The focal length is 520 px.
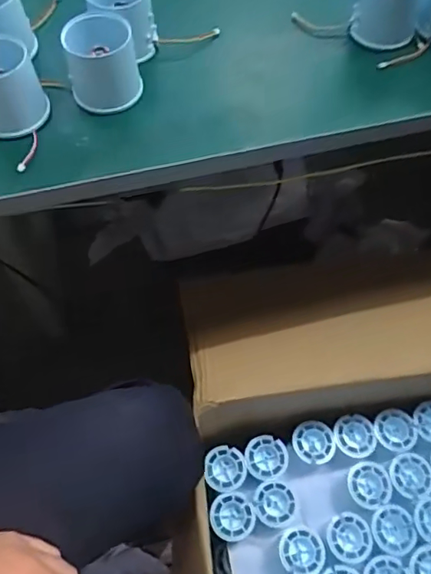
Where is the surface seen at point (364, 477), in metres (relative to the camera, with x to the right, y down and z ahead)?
(0.192, 0.245, 0.676)

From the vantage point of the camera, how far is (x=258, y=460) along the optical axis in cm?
68.5

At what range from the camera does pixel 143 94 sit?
42.2 cm

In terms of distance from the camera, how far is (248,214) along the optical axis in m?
1.22

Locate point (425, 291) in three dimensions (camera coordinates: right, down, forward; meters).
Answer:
(0.277, 0.006, 0.692)

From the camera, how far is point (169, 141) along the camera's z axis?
403 mm

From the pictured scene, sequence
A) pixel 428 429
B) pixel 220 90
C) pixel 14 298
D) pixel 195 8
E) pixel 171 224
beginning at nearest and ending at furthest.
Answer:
pixel 220 90 → pixel 195 8 → pixel 428 429 → pixel 14 298 → pixel 171 224

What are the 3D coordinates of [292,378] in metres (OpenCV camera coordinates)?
(0.091, 0.108, 0.619)

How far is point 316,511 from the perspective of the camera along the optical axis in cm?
70.5

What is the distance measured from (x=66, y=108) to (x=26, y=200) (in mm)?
88

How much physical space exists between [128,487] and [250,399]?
19.3 cm

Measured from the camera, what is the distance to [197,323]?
67.7 cm

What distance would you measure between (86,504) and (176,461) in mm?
90

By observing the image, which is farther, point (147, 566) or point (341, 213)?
point (341, 213)

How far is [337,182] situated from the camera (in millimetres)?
1245

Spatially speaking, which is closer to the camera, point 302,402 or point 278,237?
point 302,402

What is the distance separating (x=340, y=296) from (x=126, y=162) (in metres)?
0.38

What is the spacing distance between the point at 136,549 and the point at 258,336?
1.668ft

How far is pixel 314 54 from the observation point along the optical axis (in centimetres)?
44.7

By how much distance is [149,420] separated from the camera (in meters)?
0.48

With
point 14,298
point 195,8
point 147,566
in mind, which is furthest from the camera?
point 14,298

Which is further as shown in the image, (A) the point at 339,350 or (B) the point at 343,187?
(B) the point at 343,187

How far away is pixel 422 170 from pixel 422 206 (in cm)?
8.7
